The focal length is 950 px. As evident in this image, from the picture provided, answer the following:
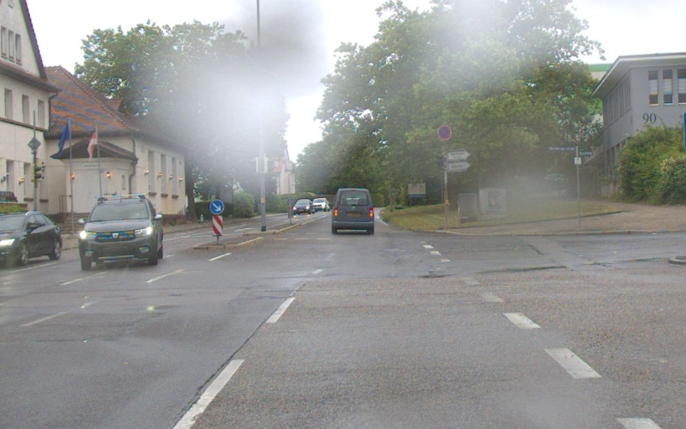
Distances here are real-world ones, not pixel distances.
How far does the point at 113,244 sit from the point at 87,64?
5286 cm

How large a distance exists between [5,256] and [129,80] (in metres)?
43.6

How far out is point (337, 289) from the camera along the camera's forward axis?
16.9 m

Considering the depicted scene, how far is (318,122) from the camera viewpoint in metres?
65.1

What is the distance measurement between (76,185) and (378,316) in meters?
43.3

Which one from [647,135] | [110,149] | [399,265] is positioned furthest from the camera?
[110,149]

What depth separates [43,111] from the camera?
55.9 meters

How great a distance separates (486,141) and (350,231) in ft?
38.8

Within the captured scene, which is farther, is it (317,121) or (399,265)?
(317,121)

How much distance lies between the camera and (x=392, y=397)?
7.49 meters

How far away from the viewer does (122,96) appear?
2747 inches

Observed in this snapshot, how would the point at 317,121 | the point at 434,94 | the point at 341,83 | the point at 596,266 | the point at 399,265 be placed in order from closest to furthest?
the point at 596,266 → the point at 399,265 → the point at 434,94 → the point at 341,83 → the point at 317,121

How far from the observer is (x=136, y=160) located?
183 feet

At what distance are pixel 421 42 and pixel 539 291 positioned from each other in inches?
1755

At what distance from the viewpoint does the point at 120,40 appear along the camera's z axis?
70.9 metres

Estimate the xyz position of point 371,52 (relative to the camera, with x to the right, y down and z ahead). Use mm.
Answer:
(1784, -9644, 59430)

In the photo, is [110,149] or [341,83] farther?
[341,83]

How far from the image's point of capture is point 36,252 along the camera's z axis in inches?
1093

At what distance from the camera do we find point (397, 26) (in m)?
62.9

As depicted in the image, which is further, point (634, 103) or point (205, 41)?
point (205, 41)

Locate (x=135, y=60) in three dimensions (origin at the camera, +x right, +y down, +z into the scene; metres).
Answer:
(-14.56, -10.31, 68.10)

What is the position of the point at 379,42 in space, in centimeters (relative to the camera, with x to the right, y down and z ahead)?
(242, -1074, 6243)

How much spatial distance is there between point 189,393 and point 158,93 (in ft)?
206
